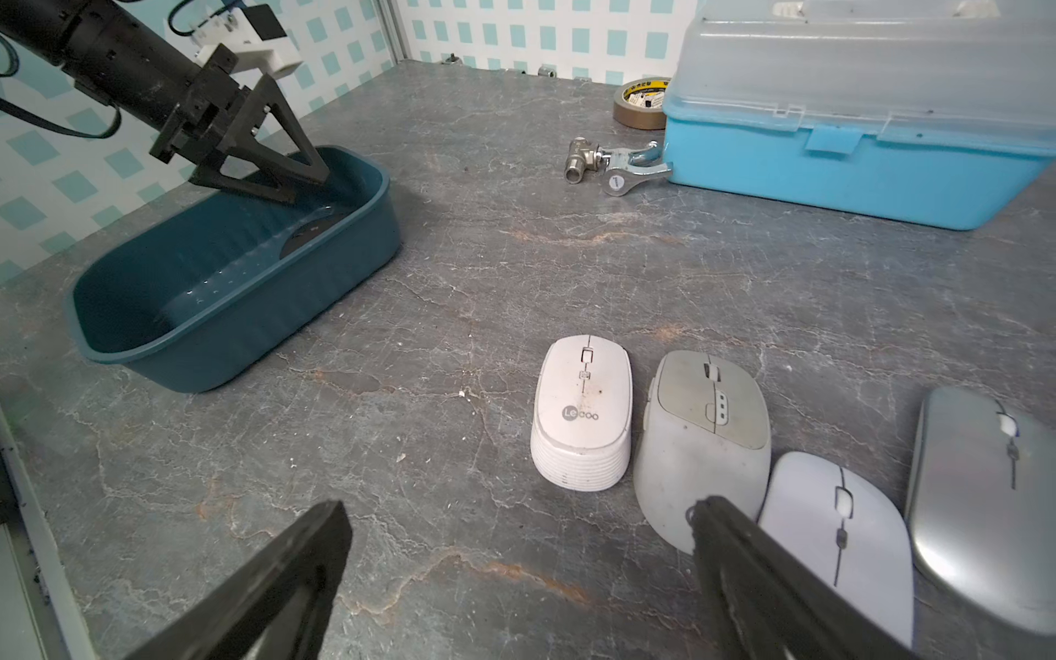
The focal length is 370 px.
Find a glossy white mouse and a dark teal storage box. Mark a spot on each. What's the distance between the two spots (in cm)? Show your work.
Glossy white mouse: pixel (581, 418), depth ≈ 21.0 cm
Dark teal storage box: pixel (192, 298), depth ≈ 36.5 cm
Offset in the image plane ≈ 36.6 cm
Depth offset = 36.5 - 21.0 = 15.5 cm
Total distance = √(offset in the image plane² + depth offset²) = √(36.6² + 15.5²) = 39.7 cm
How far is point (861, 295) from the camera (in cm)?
27.5
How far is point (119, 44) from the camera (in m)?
0.25
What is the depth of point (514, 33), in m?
0.64
